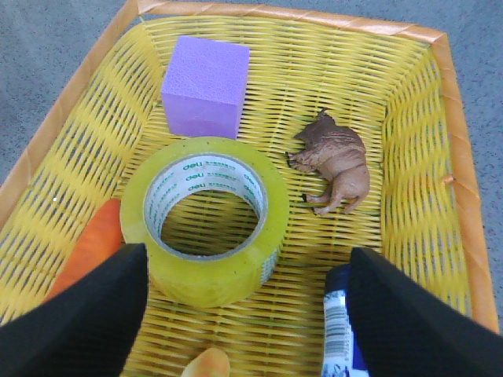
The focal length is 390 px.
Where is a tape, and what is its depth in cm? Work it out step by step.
Location: (189, 166)
Endpoints: (163, 149), (256, 288)
Size in pixels = sqrt((256 - 163)**2 + (288 - 149)**2) = 167 px
Actual size ~ 11.9 cm
Distance = focal length * actual size / size in pixels = 390 * 11.9 / 167 = 27.8 cm
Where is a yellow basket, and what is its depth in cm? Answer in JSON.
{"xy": [383, 76], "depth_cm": 35.6}
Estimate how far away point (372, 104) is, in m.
0.362
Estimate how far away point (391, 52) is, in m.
0.347
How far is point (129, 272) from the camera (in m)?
0.107
